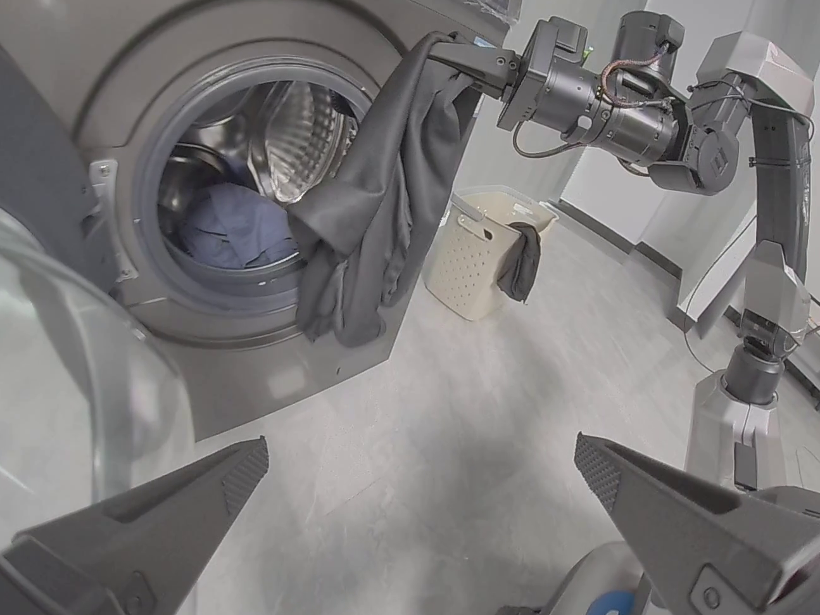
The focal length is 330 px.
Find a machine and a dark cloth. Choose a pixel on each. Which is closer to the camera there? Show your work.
Machine: pixel (163, 45), depth ≈ 19.3 cm
Dark cloth: pixel (518, 272), depth ≈ 87.6 cm
Depths: 19.3 < 87.6
Closer: machine
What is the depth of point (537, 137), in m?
1.759
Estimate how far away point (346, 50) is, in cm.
30.3
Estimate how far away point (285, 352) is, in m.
0.517
